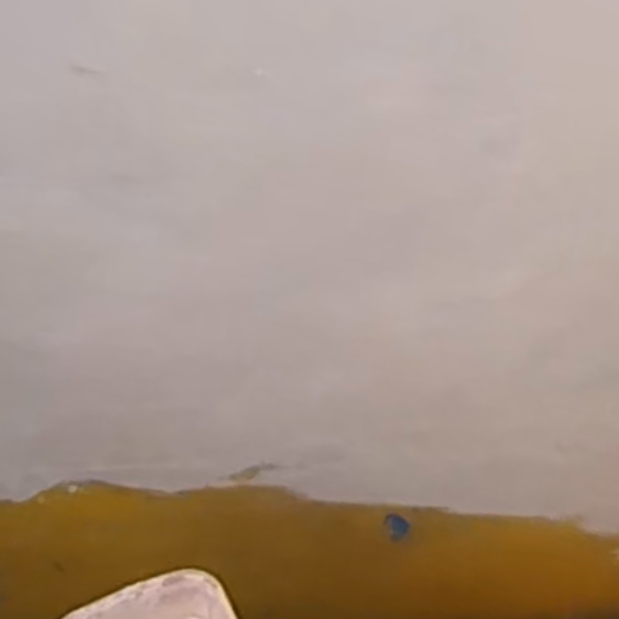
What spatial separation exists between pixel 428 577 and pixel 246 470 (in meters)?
0.65

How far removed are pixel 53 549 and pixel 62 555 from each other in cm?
1.4

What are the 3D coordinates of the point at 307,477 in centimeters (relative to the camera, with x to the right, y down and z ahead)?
(-0.2, 15.4, 87.5)

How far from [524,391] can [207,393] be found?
24.6cm

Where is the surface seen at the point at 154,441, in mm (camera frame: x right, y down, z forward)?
(-126, 109, 802)

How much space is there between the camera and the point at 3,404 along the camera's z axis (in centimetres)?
74.5

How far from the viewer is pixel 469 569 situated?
139.1 centimetres

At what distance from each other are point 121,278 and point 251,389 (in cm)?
15.7

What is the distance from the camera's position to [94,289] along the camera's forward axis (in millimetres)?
595

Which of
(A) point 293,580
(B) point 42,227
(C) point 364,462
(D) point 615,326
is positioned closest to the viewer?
(B) point 42,227

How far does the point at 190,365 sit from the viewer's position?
2.208 ft

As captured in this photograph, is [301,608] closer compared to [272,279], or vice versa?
[272,279]

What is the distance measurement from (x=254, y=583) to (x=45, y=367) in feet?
2.51

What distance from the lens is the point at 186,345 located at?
64.5 centimetres

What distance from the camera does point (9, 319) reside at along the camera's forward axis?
630mm

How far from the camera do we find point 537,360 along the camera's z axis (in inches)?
27.41

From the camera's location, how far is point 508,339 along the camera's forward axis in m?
0.66

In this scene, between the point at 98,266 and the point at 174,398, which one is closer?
the point at 98,266

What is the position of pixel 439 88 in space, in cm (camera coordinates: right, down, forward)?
(6.0, -10.1, 44.6)

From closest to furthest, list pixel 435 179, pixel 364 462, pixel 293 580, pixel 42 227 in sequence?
pixel 435 179
pixel 42 227
pixel 364 462
pixel 293 580

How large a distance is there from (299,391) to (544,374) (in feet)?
0.62

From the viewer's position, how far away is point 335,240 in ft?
1.78
